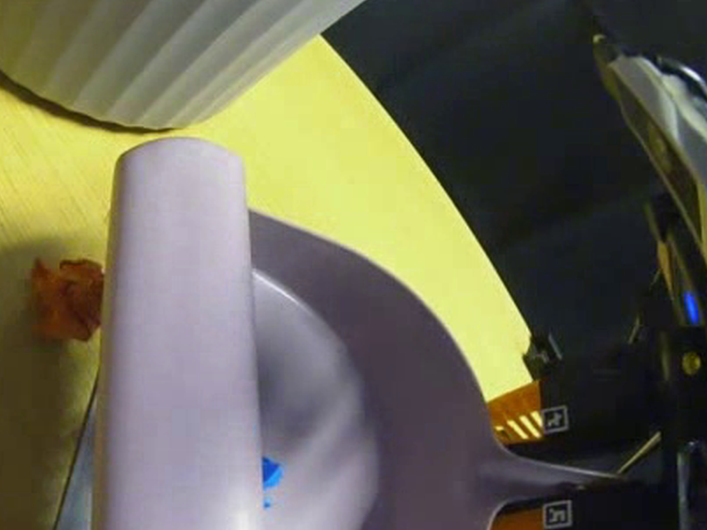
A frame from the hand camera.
- Camera distance of the spot at column 188, row 179?
(A) 67 millimetres
(B) 272 millimetres
(C) 136 millimetres
(D) 34 millimetres
- C
- Identify the one closer to the camera: the spot at column 32, row 304 or the spot at column 535, row 13.
(A) the spot at column 32, row 304
(B) the spot at column 535, row 13
- A
- How much further away from here is the spot at column 372, row 450 than the spot at column 121, row 304?
(A) 312 millimetres
(B) 202 millimetres
(C) 131 millimetres
- C
- How far off is the spot at column 76, row 318 from the spot at column 535, row 13?
(A) 565 millimetres
(B) 262 millimetres
(C) 1222 millimetres
- A
